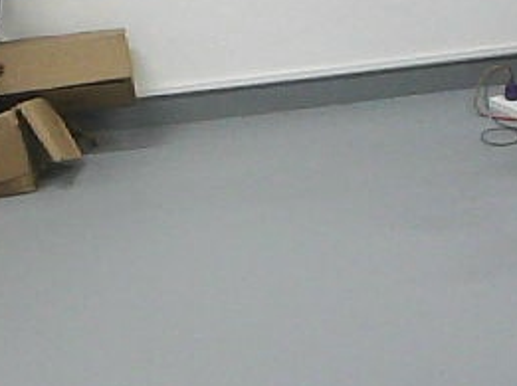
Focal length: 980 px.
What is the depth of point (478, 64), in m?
3.344
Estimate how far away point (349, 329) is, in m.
2.011
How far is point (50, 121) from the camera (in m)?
3.043
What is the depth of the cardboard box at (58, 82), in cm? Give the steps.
Actual size ≈ 23.0 cm
Edge pixels: (54, 37), (62, 112)
Apparent size = sqrt((62 - 54)^2 + (112 - 37)^2) = 75 px
Depth = focal length * actual size / apparent size = 980 * 23.0 / 75 = 300.5 cm
